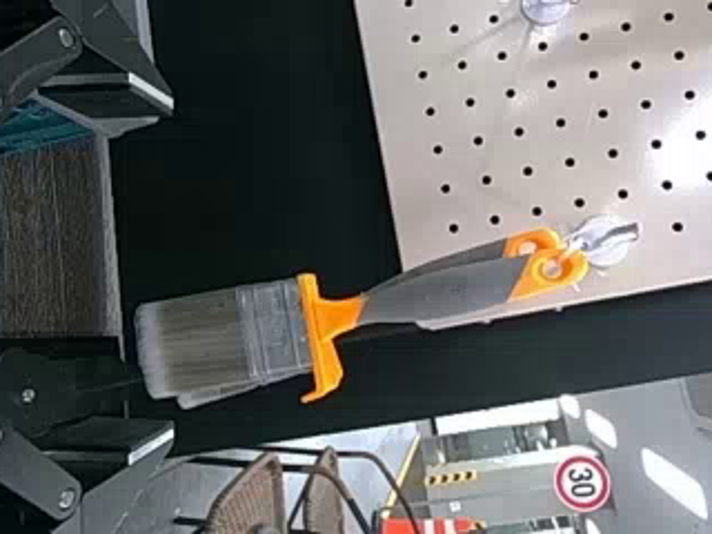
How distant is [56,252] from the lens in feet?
1.326

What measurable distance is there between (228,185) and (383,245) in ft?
0.461

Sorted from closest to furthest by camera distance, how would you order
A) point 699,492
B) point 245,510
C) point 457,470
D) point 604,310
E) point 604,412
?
point 604,310
point 245,510
point 699,492
point 604,412
point 457,470

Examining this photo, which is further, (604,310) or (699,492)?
(699,492)

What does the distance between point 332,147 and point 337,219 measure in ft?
0.188

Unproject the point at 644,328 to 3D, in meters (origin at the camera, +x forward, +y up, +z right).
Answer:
(0.330, -0.044, 0.207)

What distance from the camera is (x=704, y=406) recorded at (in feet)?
7.617

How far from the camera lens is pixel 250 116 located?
0.405m

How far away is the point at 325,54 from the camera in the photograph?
1.289 ft

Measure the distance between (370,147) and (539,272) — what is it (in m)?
0.198

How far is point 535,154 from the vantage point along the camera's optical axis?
0.325 m

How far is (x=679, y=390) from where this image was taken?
97.06 inches

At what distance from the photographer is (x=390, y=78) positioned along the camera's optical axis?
351 millimetres

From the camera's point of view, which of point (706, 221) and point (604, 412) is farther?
point (604, 412)

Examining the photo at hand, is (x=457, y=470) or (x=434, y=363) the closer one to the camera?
(x=434, y=363)

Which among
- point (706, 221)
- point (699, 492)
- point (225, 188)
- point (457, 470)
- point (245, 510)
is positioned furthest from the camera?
point (457, 470)

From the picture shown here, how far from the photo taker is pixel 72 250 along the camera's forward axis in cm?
41.4

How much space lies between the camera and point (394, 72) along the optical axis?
35.1cm

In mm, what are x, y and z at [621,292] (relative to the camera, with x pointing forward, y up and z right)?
(305, -17, 176)

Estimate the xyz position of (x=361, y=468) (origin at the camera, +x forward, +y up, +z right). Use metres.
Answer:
(2.696, -1.121, 0.035)

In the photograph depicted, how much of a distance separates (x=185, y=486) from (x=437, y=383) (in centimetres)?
148.0

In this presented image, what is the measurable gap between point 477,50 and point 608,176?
0.424ft

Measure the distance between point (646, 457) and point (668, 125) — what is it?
9.995ft
